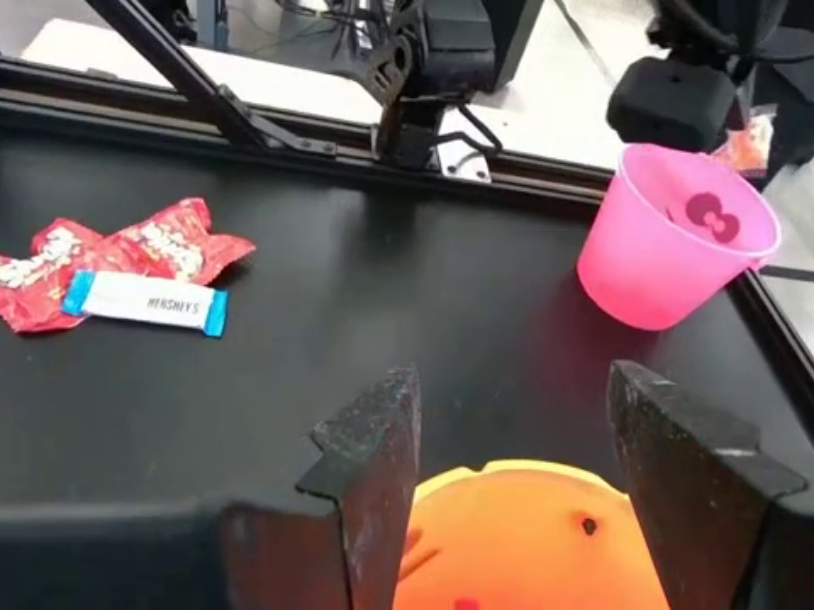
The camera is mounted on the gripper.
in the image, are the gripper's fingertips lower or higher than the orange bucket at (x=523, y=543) higher
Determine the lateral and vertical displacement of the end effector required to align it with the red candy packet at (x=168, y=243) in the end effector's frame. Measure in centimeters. 21.5 left; 4.0 down
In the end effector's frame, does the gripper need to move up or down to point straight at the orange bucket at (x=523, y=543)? down
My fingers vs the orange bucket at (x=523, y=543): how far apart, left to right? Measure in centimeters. 1.8 right
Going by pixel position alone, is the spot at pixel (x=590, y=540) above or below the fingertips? below
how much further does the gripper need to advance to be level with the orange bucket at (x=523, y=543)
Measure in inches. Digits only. 3.8
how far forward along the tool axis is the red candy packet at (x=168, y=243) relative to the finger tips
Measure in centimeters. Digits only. 28.0
